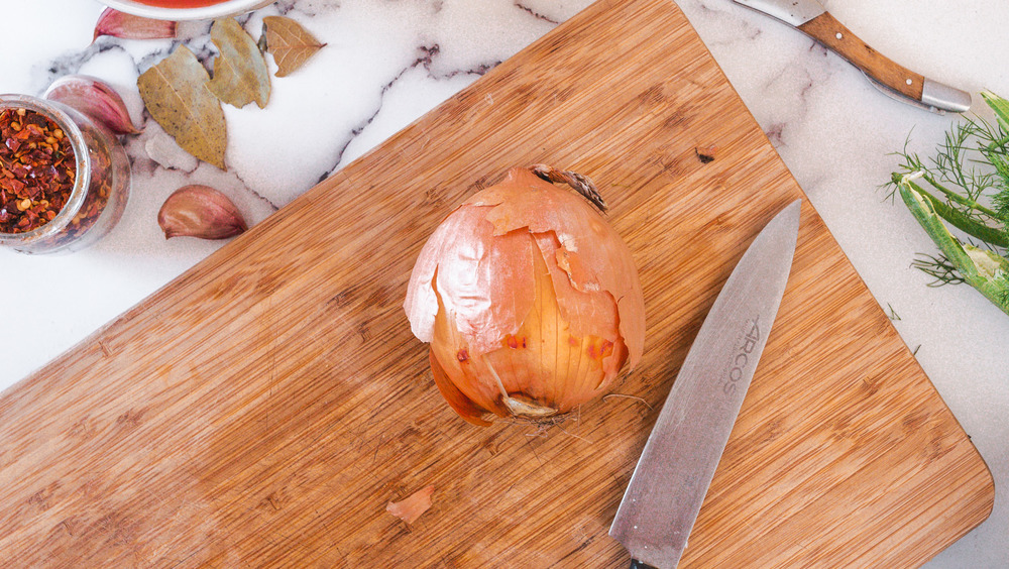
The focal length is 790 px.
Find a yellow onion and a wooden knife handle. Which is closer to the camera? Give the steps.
Yellow onion: pixel (527, 300), depth ≈ 22.7 cm
Wooden knife handle: pixel (863, 55), depth ≈ 30.5 cm
Comparison: 22.7 < 30.5
Closer: yellow onion
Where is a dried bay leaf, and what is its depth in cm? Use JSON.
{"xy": [186, 105], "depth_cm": 31.1}
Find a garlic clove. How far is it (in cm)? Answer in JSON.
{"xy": [93, 101], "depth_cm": 30.8}
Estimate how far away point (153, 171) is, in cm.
31.2
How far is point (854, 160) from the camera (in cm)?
31.3
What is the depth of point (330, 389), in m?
0.288
